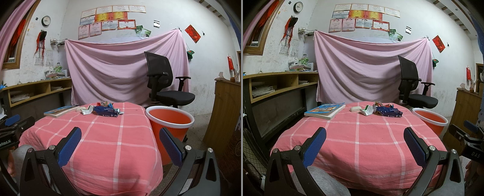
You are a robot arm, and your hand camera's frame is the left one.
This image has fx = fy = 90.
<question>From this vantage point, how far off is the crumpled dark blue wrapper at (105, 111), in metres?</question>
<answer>0.376 metres.</answer>
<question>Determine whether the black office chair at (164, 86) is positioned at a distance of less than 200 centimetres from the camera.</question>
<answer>Yes.</answer>
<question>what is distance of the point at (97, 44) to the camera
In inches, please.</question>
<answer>43.3 inches.</answer>
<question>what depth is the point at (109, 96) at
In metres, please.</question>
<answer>1.243 metres.</answer>
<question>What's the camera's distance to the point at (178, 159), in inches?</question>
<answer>2.1 inches.</answer>
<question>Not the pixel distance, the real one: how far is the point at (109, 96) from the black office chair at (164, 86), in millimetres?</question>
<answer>753 millimetres.</answer>
